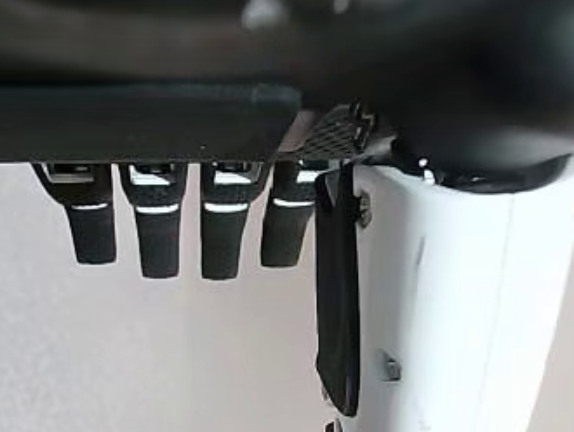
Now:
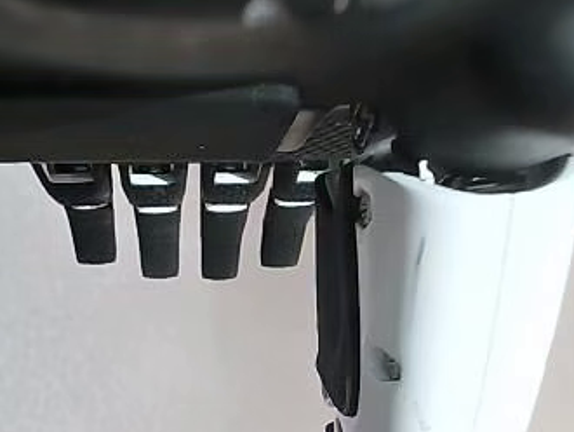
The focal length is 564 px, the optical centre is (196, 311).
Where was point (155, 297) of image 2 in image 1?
[131, 292]
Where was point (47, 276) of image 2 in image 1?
[16, 256]
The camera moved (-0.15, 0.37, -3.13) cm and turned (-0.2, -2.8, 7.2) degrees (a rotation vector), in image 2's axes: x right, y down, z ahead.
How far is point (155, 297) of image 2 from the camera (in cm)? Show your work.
Same point in image 1: (131, 292)
Lens distortion: small
Without the rotation = (131, 292) rotated by (0.2, 2.8, -7.2) degrees = (157, 297)
Disparity in x = 157 - 155 = 2 px, too small to triangulate
Estimated depth ≈ 86.8 cm
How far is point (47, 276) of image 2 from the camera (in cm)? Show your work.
Same point in image 1: (16, 256)
Lens distortion: small
Without the rotation = (16, 256) rotated by (0.2, 2.8, -7.2) degrees = (40, 276)
Disparity in x = 40 - 47 = -7 px, too small to triangulate
Estimated depth ≈ 73.4 cm
